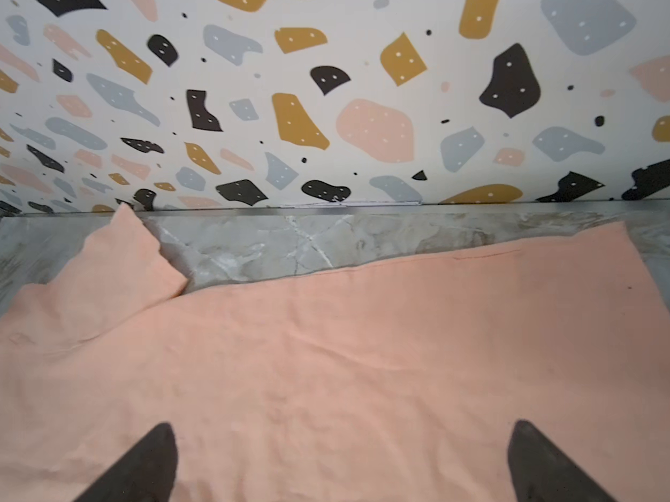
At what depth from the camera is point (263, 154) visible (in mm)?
316

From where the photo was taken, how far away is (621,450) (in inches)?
6.68

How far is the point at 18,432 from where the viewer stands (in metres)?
0.338

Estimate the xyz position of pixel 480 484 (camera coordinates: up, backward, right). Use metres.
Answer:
(-0.110, -0.185, 0.074)

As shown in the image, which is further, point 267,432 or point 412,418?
point 267,432

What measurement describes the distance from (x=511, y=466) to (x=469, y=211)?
195mm

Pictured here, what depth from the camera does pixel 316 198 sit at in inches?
13.61

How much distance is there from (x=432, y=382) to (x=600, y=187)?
6.67 inches

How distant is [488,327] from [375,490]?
0.108 m

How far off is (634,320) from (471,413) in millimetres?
99

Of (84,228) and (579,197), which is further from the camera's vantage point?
(84,228)

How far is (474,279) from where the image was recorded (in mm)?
236

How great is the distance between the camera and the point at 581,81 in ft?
0.614

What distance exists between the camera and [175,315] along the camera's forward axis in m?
0.330

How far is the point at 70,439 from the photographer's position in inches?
12.17

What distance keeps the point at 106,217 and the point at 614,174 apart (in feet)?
1.731

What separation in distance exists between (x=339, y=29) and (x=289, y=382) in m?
0.214

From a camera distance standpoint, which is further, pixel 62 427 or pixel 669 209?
pixel 62 427

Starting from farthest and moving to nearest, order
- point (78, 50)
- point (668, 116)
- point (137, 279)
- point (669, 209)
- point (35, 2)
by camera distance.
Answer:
point (137, 279)
point (78, 50)
point (35, 2)
point (669, 209)
point (668, 116)

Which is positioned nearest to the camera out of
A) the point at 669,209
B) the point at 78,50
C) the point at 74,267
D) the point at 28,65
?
the point at 669,209

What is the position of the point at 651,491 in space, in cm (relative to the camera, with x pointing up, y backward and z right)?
(-9.9, -16.0, 14.0)

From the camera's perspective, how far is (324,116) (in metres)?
0.259

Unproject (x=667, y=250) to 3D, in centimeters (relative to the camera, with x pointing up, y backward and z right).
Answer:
(0.1, -19.9, 18.9)
